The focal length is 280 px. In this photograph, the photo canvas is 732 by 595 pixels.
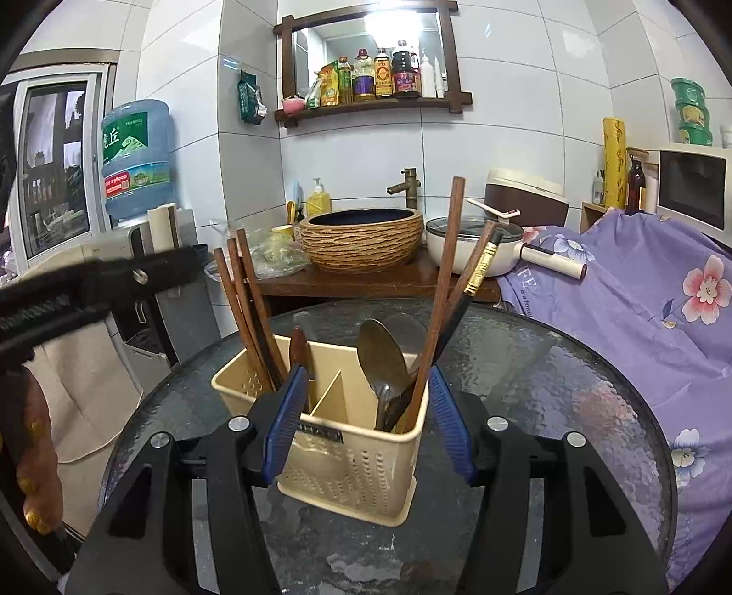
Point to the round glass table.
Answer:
[550,390]

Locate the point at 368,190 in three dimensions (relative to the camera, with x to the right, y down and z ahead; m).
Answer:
(0.012, -0.423, 1.070)

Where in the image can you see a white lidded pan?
(468, 246)

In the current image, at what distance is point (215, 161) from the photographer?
72.5 centimetres

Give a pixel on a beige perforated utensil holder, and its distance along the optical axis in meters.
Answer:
[353,459], 0.150 meters

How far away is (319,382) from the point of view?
0.22 m

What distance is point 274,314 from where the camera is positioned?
875 millimetres

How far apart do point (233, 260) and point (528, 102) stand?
46.68 inches

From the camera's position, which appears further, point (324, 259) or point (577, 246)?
point (324, 259)

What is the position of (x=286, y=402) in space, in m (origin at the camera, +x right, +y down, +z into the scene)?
(-0.029, 0.039, 0.097)

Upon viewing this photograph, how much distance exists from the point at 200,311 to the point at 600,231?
56.41 inches

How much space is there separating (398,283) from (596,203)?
0.93m

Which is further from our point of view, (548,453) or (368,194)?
(368,194)

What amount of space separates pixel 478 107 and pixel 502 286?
71.7 centimetres

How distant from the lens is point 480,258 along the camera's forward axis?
0.15 metres

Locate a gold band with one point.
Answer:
[479,270]

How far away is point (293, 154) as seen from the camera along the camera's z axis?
3.480ft

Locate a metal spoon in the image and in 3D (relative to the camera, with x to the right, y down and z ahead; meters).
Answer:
(380, 358), at (0.009, 0.037, 0.168)

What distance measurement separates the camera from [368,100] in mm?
838

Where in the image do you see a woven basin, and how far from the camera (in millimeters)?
(362, 238), 714 millimeters

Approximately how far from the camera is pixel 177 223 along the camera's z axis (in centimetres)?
65.9

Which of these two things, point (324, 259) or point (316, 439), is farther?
point (324, 259)

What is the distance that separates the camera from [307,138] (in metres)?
1.02
